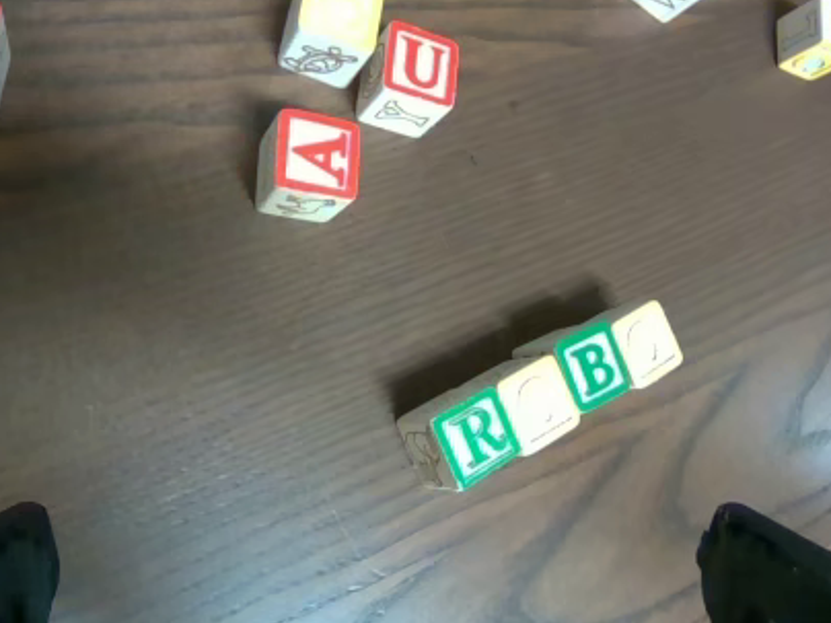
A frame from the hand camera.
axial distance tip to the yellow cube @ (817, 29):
0.328 m
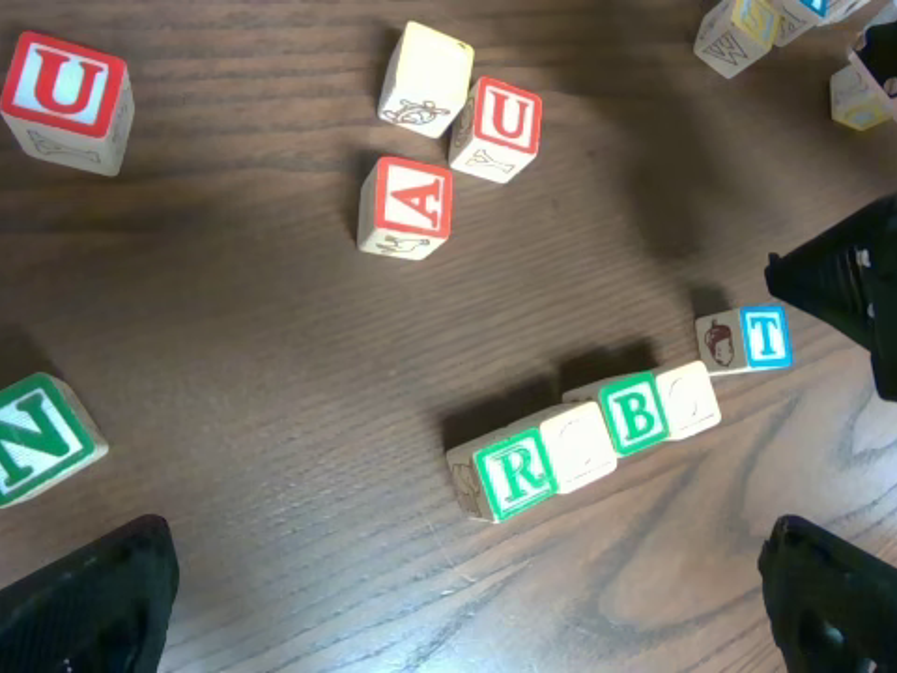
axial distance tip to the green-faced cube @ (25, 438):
0.072 m
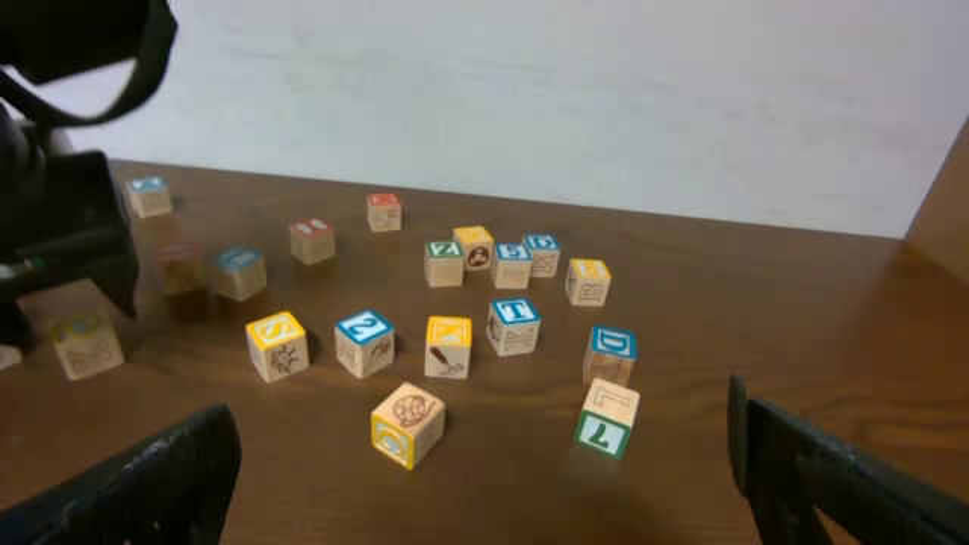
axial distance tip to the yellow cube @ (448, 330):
0.216 m
